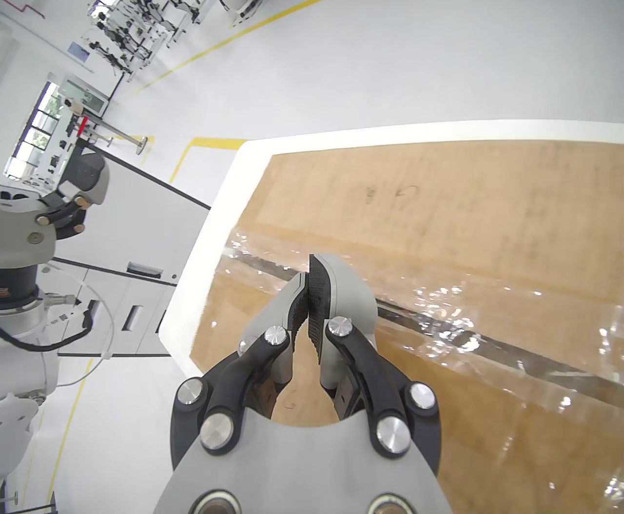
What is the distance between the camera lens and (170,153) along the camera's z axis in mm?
2360

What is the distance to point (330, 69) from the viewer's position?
1491mm

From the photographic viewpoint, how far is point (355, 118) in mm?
1265

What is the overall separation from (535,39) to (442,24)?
0.471m

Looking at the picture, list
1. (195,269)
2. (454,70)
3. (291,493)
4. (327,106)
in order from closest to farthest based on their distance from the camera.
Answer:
(291,493) < (195,269) < (454,70) < (327,106)

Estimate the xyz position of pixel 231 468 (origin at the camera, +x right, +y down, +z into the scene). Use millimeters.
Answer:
(-19, 50, 57)

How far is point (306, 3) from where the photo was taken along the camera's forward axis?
1914 millimetres

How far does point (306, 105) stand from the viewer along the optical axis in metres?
1.516

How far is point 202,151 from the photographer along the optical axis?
2.065m

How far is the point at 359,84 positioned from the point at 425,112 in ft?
1.593

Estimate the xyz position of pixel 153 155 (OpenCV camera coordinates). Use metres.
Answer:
(-1.738, -1.168, 2.574)

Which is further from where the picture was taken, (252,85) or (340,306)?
(252,85)

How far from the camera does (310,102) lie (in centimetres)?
150.2

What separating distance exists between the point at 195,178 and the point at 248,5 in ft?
7.276

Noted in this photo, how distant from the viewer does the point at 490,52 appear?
3.129ft

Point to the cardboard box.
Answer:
(438,205)

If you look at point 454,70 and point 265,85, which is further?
point 265,85

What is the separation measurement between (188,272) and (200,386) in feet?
2.047
